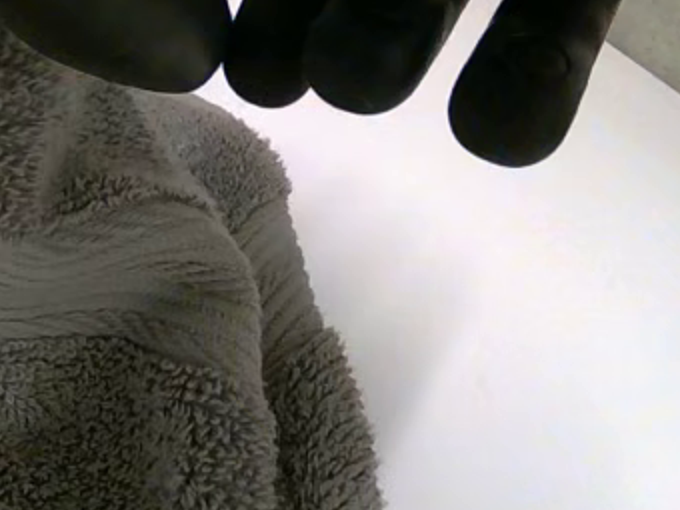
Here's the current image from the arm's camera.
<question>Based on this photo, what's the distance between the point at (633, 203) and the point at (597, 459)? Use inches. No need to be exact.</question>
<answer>roughly 7 in</answer>
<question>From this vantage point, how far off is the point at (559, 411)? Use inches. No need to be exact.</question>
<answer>roughly 14 in</answer>
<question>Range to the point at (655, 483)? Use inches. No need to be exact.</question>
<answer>roughly 14 in</answer>
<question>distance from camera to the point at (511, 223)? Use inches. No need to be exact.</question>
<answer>roughly 17 in</answer>
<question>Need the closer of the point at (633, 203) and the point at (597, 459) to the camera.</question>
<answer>the point at (597, 459)</answer>
